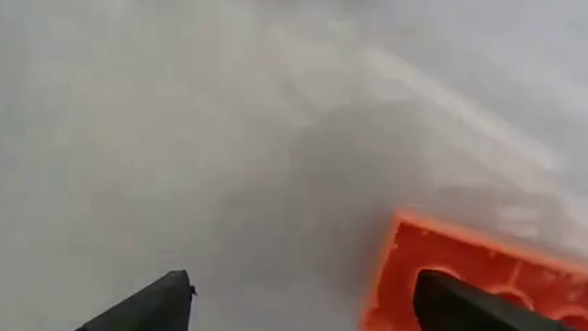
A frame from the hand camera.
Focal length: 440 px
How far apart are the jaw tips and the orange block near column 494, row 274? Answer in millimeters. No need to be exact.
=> 54
